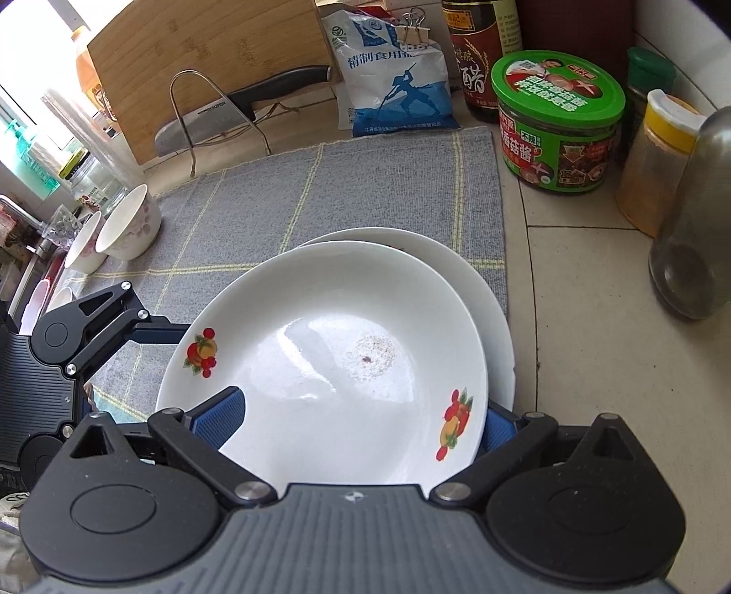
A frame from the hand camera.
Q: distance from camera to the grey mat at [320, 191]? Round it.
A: 30 centimetres
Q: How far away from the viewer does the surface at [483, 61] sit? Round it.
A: 22 centimetres
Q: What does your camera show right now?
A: My black gripper with blue finger pads is holding a white plate with fruit decorations above another plate on a kitchen counter.
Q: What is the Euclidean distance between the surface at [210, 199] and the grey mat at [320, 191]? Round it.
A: 17 centimetres
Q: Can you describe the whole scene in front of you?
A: I'm looking down at a kitchen counter partly covered by a grey cloth with yellow lines, where my gripper is holding a white plate over another one. Behind them are a wooden cutting board, a knife in a wire stand, a blue and white bag, and a green-lidded tub near several jars and bottles. Bowls sit on the left by the sink, and another robotic gripper reaches in from that side.
